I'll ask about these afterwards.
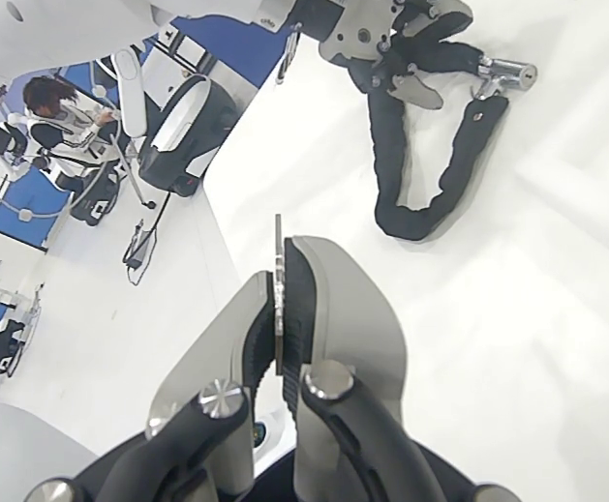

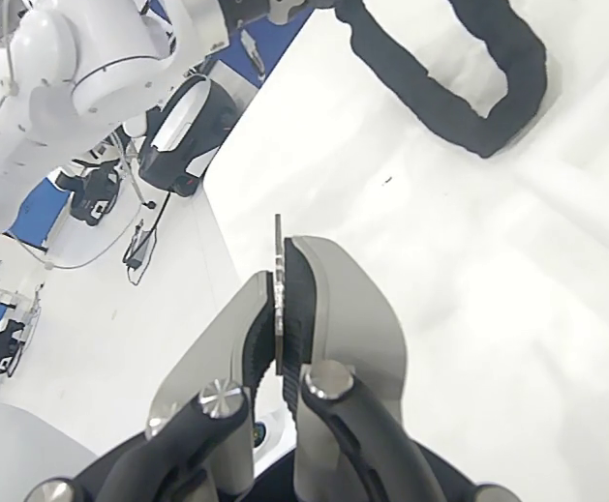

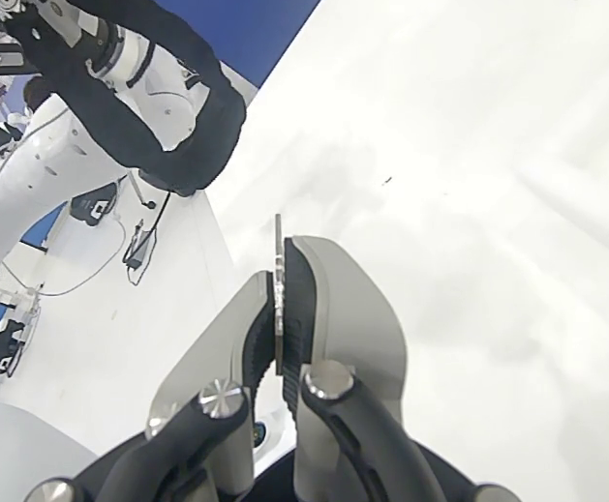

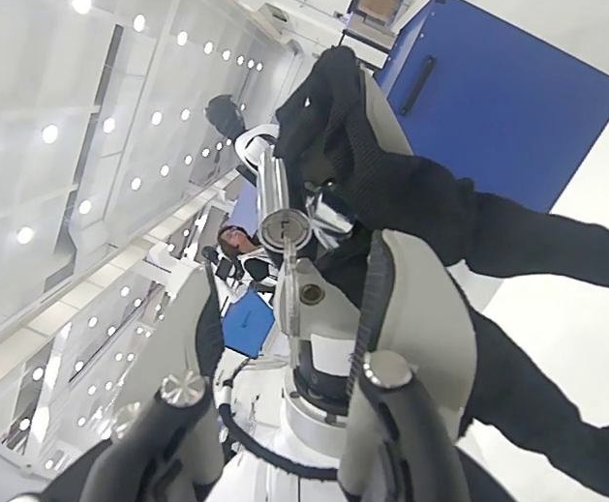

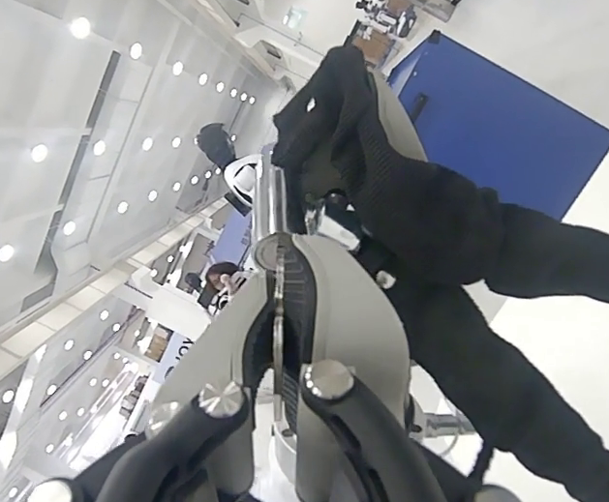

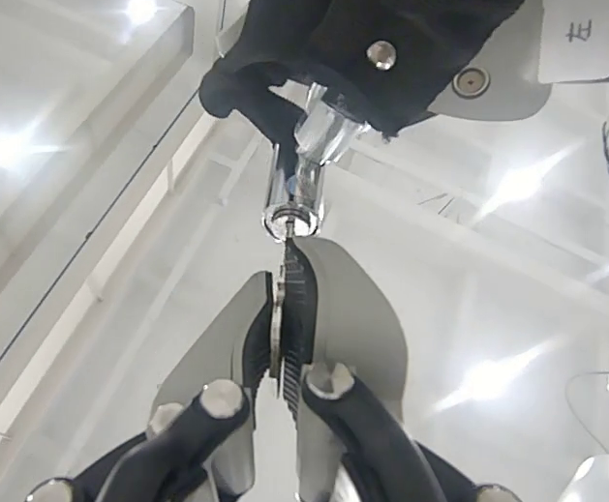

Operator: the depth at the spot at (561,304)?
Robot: Roughly 3970 mm from the viewpoint.
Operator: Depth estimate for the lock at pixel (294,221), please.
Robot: 140 mm.
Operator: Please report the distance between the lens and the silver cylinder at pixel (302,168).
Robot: I'd say 146 mm.
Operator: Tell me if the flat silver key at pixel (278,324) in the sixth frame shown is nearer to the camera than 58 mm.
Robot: No
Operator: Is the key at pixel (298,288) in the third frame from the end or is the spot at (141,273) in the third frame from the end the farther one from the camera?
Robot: The farther one is the spot at (141,273) in the third frame from the end.
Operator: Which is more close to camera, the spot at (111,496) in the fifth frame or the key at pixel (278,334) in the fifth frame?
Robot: The spot at (111,496) in the fifth frame is nearer the lens.
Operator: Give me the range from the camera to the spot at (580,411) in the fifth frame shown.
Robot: It's roughly 429 mm from the lens.
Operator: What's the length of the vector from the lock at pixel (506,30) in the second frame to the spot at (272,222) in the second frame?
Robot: My estimate is 304 mm.
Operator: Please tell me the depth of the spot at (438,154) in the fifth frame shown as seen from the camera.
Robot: I'd estimate 1157 mm.
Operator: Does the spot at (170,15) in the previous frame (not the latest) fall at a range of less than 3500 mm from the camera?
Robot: No
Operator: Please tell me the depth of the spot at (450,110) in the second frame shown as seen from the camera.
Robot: The camera is 366 mm from the spot at (450,110) in the second frame shown.
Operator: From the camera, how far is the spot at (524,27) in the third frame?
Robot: 416 mm or so.
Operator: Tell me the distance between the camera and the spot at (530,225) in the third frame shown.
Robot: Roughly 322 mm.
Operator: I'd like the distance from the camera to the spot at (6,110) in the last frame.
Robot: Estimated at 3612 mm.
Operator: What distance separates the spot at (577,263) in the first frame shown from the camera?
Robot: Its depth is about 287 mm.
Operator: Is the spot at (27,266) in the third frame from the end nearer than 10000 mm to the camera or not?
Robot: Yes
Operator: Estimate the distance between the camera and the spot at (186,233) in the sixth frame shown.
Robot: Somewhere near 3920 mm.
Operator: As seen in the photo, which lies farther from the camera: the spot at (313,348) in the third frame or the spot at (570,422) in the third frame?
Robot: The spot at (570,422) in the third frame is farther.
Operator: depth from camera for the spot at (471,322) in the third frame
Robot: It's about 314 mm away.
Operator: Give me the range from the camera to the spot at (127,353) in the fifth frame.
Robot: Its depth is about 5701 mm.
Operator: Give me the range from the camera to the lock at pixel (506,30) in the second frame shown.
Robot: That's 345 mm.
